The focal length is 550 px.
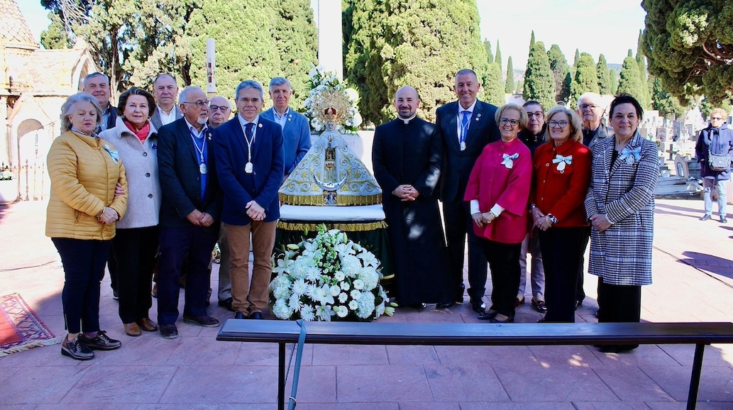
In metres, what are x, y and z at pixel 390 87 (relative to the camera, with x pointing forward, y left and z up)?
(22.70, -0.99, 4.83)

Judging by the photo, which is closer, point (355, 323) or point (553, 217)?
point (355, 323)

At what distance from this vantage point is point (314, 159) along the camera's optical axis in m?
5.06

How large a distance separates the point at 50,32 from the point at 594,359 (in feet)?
100

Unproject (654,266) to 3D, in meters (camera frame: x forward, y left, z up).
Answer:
(6.61, -3.45, -0.74)

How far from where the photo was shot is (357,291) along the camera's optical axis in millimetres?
4402

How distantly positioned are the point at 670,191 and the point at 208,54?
12533mm

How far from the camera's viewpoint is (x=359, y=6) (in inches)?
986

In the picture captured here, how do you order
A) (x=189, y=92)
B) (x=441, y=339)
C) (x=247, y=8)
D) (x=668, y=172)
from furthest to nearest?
(x=247, y=8)
(x=668, y=172)
(x=189, y=92)
(x=441, y=339)

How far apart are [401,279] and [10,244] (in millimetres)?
6212

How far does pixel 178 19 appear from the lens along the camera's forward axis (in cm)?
2538

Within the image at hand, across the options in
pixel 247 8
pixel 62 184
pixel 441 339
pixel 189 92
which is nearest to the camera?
pixel 441 339

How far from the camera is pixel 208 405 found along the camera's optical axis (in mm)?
3125

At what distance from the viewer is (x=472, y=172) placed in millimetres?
4547

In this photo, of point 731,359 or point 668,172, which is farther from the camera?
point 668,172

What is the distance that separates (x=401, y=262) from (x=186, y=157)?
2.03 metres

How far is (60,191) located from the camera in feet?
11.7

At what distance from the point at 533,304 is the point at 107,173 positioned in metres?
3.74

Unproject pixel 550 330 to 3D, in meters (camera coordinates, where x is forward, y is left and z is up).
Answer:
(2.65, -0.89, -0.60)

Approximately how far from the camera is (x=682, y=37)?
1327 cm

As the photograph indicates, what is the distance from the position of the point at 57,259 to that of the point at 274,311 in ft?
13.2

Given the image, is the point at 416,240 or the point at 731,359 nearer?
the point at 731,359

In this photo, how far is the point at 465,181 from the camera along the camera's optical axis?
482 cm
